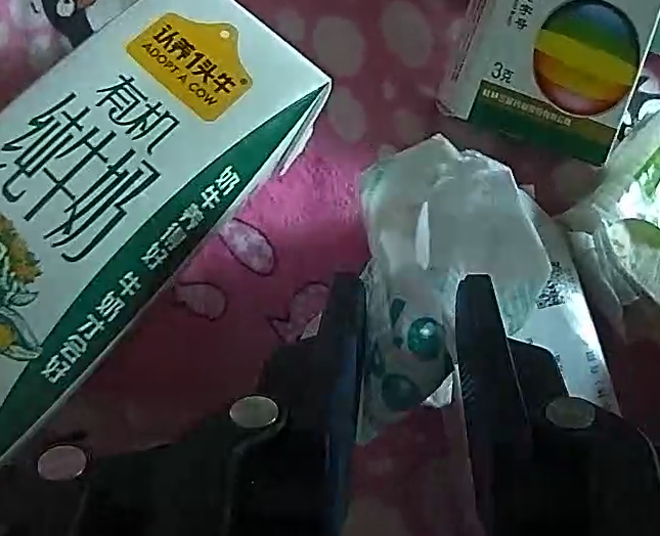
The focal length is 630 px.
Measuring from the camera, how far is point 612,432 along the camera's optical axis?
75 millimetres

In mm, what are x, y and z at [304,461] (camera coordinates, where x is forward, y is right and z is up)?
(78, -4, -25)

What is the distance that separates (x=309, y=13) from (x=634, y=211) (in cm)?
11.5

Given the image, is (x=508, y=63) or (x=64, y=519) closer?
(x=64, y=519)

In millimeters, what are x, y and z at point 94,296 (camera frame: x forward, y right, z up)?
(113, -44, -7)

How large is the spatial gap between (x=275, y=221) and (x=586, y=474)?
11.1 centimetres

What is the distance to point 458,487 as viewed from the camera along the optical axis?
0.158 metres

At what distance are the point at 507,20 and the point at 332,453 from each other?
127 millimetres

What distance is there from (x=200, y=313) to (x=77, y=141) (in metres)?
0.054

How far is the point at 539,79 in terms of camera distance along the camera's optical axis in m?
0.161

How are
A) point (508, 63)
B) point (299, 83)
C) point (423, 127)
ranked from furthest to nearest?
point (423, 127), point (508, 63), point (299, 83)

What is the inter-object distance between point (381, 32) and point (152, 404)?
0.129m

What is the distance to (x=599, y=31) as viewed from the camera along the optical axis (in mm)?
156

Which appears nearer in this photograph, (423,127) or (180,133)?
(180,133)

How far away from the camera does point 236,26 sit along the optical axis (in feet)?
0.439

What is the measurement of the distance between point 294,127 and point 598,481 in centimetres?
9.7

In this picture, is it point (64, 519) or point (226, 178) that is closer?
point (64, 519)

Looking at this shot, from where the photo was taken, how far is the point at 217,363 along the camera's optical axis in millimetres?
153

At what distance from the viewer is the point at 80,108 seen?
120 mm

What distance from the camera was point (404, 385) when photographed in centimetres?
11.3

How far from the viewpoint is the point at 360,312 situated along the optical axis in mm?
110

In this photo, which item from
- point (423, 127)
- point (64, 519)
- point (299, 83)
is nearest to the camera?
point (64, 519)

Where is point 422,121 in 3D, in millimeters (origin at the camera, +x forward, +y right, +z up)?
(184, 27, 44)
